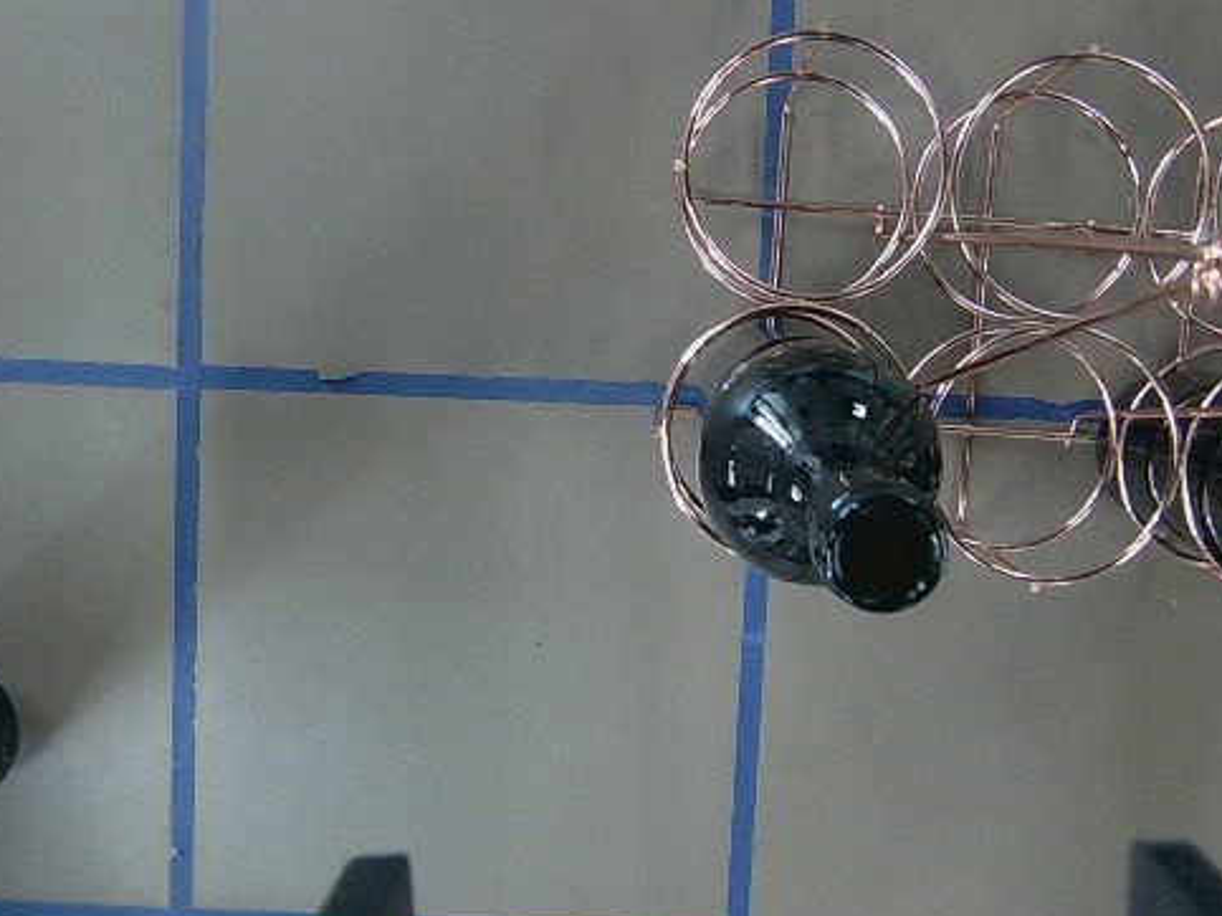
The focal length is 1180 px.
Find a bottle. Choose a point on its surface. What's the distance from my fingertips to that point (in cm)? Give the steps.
Where the fingertips would meet: pixel (762, 864), depth: about 16.0 cm
Bottle: pixel (818, 441), depth: about 32.2 cm
Forward = object depth - fingertip depth = 32.2 - 16.0 = 16.2 cm
Right of the fingertips: about 2.7 cm
Down from the fingertips: about -5.7 cm
Total distance = sqrt(forward^2 + right^2 + down^2) = sqrt(16.2^2 + 2.7^2 + (-5.7)^2) = 17.4 cm
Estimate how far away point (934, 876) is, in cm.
51.7
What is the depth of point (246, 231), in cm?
49.2
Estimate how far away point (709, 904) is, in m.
0.517
